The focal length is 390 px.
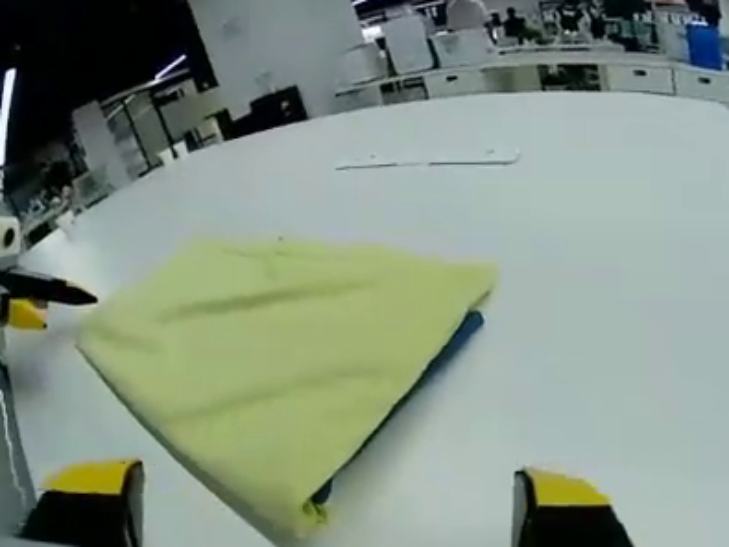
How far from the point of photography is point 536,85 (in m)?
3.899

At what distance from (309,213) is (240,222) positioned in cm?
11.5

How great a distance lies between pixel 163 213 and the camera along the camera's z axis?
75.5cm

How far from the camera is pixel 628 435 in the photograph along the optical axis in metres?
0.138

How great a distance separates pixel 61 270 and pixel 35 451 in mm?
617

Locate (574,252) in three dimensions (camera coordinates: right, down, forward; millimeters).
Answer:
(162, -17, 269)

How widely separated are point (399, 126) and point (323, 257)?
579 mm

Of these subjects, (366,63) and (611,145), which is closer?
(611,145)

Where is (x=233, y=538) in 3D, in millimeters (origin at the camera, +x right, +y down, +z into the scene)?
(-57, 121, 141)

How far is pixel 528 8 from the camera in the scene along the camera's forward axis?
187.42 inches

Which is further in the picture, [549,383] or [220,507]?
[549,383]

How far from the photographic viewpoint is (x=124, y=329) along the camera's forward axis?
0.326 metres

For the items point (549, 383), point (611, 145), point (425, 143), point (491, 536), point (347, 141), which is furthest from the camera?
point (347, 141)

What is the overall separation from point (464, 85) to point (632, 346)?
2382 mm

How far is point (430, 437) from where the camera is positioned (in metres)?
0.172

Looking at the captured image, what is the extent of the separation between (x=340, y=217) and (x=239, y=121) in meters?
3.106

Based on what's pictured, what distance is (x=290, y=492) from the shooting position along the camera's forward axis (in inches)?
6.07

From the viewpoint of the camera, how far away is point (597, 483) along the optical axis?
0.125m

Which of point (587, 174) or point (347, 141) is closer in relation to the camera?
point (587, 174)

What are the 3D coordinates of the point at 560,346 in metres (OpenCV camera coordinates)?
(0.111, 0.040, 0.197)

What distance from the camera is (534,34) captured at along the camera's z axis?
451.5 cm

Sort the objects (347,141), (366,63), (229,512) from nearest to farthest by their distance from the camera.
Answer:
1. (229,512)
2. (347,141)
3. (366,63)

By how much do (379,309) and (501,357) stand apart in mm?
90
